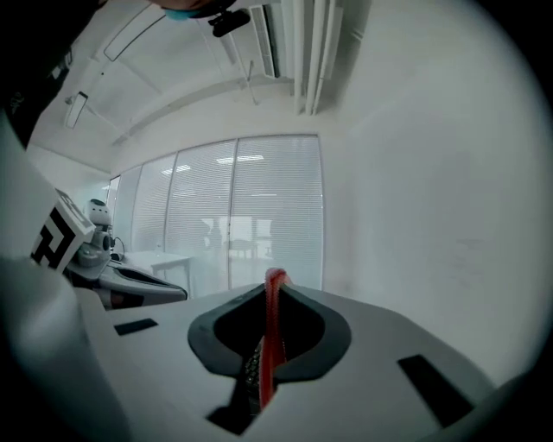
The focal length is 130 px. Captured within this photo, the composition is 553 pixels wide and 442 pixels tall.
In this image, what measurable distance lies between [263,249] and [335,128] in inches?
70.69

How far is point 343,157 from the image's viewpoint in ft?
4.522

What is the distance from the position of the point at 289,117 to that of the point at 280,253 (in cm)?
179.5

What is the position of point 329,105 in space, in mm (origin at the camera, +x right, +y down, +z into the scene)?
(794, -1682, 1479)

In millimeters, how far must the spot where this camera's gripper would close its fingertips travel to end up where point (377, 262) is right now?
1061

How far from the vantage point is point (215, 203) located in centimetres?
155.1

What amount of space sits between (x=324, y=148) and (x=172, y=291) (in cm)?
177.7

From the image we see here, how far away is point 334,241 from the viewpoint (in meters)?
1.303

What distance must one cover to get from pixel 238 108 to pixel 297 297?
250.7cm

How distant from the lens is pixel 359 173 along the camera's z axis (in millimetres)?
1081

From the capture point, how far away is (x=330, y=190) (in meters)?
1.368

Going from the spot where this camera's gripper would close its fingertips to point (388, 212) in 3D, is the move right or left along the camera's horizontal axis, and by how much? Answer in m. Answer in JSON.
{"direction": "right", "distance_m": 0.763}

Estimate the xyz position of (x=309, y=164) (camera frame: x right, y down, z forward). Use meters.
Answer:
(0.406, -0.660, 1.463)

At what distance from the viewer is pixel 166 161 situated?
1.772m

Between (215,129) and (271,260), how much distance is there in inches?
80.55

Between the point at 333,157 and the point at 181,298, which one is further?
the point at 333,157

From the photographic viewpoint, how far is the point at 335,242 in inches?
51.19

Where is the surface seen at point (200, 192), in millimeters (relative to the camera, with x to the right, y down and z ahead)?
(-1006, -371, 1597)

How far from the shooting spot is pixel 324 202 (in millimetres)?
1368

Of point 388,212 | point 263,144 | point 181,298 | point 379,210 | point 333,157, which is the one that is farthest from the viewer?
point 263,144

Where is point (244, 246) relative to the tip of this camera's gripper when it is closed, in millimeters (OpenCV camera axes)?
(-343, 253, 1340)

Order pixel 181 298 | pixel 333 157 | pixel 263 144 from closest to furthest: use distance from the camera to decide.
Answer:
pixel 181 298 → pixel 333 157 → pixel 263 144

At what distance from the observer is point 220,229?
1.502 m

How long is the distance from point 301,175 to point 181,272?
2.002 metres

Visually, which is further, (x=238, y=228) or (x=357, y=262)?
(x=238, y=228)

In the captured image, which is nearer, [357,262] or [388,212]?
[388,212]

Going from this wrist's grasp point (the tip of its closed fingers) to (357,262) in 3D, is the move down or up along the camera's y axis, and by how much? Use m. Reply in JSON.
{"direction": "down", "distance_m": 0.362}
